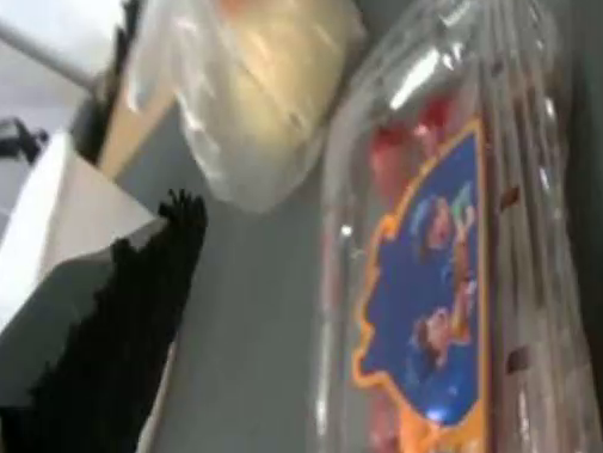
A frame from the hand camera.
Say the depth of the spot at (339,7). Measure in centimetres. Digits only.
30.2
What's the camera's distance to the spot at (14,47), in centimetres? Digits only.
100.6
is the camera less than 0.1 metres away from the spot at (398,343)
Nope.
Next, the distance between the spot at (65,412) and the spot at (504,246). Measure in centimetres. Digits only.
10.5
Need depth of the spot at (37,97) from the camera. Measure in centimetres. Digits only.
104.4
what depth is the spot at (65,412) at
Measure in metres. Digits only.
0.081
